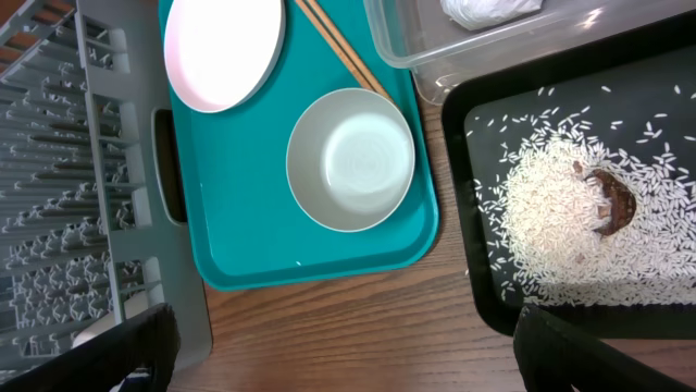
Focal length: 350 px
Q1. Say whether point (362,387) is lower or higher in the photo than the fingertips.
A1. Lower.

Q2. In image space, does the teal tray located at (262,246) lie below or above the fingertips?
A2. Above.

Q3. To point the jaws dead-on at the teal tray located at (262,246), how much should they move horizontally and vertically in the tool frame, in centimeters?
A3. Left by 9.5 centimetres and down by 14.9 centimetres.

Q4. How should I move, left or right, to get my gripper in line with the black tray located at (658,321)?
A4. Right.

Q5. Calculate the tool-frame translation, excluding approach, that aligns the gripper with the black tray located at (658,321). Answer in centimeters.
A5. Right by 20.7 centimetres and down by 10.2 centimetres.

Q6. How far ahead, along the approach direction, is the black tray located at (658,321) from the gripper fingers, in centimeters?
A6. 10.6 centimetres.

